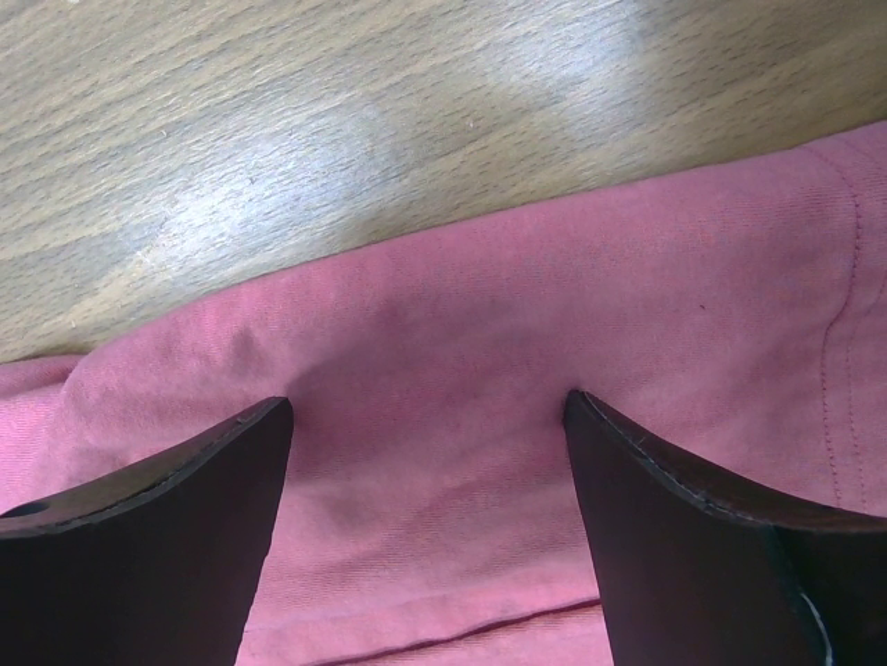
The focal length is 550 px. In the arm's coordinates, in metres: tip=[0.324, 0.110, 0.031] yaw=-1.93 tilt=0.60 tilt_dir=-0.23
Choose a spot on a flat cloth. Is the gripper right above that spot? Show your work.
Flat cloth: pixel (431, 473)
Spot straight below the gripper: (426, 407)
Offset right in the image ≈ 0.001 m
Offset up in the image ≈ -0.020 m
Image right, in the arm's axes = (cos(yaw), sin(yaw)) = (cos(-1.93), sin(-1.93)) = (-0.352, -0.936)
Image up, in the arm's axes = (-sin(yaw), cos(yaw)) = (0.936, -0.352)
Move = offset right · image right + offset up · image up = 0.001 · (-0.352, -0.936) + (-0.020) · (0.936, -0.352) = (-0.019, 0.006) m
Goal = tip + move = (0.324, 0.110) + (-0.019, 0.006) = (0.305, 0.116) m
Length of the move = √((-0.019)² + 0.006²) = 0.01992 m
Lined up (within 0.02 m)? 0.01992 < 0.02, so yes
